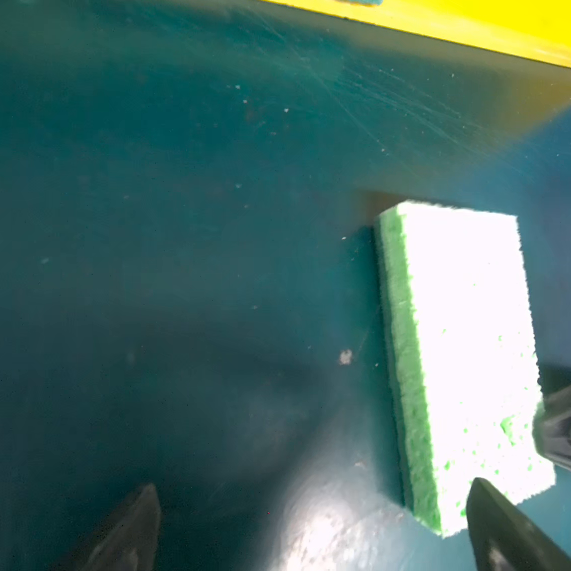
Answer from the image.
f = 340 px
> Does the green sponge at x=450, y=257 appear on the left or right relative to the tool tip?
right
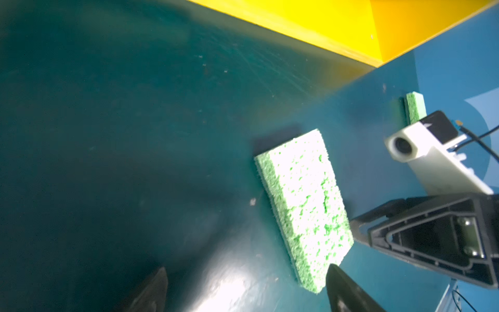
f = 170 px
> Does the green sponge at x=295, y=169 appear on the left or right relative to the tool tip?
right
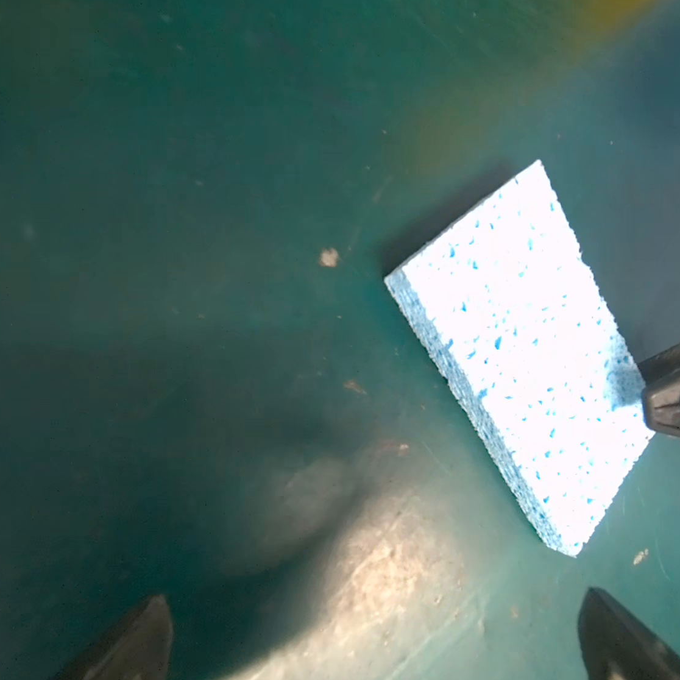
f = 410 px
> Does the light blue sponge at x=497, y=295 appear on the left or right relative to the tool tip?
right
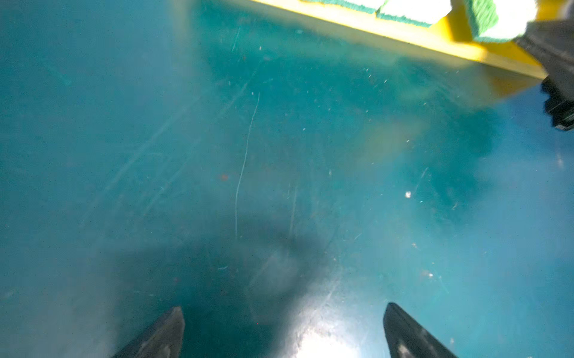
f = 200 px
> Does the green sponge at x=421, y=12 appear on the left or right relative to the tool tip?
right
